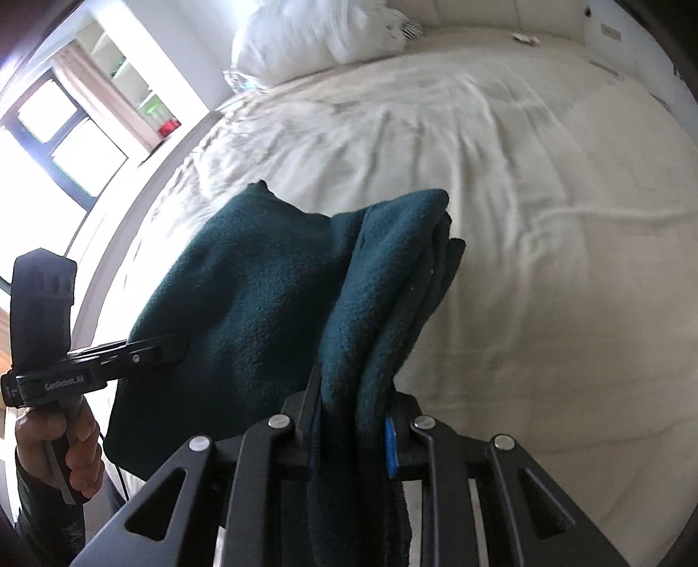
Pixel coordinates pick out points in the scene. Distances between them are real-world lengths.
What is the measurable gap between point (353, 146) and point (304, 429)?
447 millimetres

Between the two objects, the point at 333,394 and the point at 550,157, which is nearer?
the point at 333,394

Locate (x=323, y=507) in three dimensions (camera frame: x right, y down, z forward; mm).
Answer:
(-11, 89, 91)

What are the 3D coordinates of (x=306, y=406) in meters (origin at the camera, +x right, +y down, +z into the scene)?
(-0.016, 0.038, 0.092)

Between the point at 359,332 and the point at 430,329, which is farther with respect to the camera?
the point at 430,329

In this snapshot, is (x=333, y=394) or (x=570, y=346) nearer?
(x=333, y=394)

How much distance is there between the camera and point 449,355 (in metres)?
0.21

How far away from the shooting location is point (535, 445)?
0.15 meters

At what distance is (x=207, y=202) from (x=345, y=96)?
1.428 ft

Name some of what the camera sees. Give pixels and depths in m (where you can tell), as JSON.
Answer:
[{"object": "sweater", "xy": [261, 297]}, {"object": "window", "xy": [57, 130]}, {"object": "wide cream bed sheet", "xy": [523, 217], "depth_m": 0.244}]

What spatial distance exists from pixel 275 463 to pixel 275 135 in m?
0.68

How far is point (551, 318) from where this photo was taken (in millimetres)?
191

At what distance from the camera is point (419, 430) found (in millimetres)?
77

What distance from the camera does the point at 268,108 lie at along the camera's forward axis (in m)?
0.69

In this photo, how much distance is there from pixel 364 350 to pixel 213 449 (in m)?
0.07

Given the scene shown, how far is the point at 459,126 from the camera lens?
1.154 ft

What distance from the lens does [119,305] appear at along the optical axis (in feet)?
1.60

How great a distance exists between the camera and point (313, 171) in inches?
15.77
